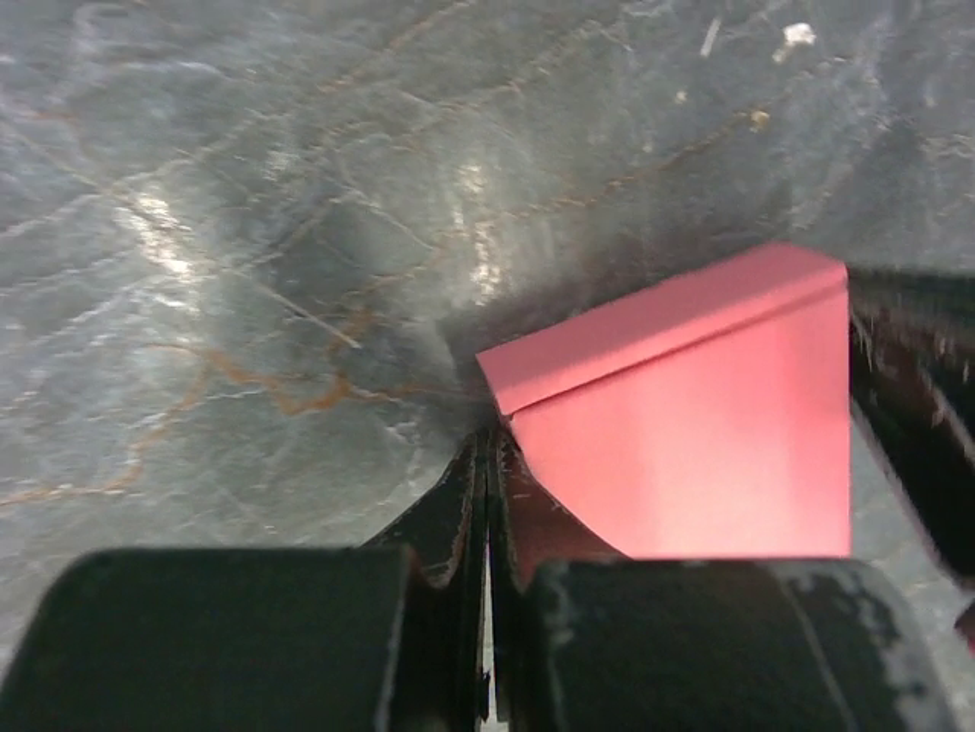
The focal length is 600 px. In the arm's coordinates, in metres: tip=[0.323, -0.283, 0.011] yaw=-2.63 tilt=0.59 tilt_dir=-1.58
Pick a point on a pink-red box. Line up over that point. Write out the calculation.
Pink-red box: at (678, 412)
Where the gripper would land: (483, 439)
Offset right in the picture ≈ 0.040 m
Offset up in the picture ≈ 0.012 m
Picture right, in the arm's axes = (cos(yaw), sin(yaw)) = (cos(-2.63), sin(-2.63)) = (-0.872, -0.490)
Picture up, in the arm's axes = (-sin(yaw), cos(yaw)) = (0.490, -0.872)
Move = offset right × picture right + offset up × picture up = 0.040 × (-0.872, -0.490) + 0.012 × (0.490, -0.872) = (-0.029, -0.030) m
New position = tip + move = (0.323, -0.283) + (-0.029, -0.030) = (0.294, -0.313) m
Length of the move = √((-0.029)² + (-0.030)²) = 0.042 m
Lined up before moving (within 0.02 m)? 0.042 ≥ 0.02, so no
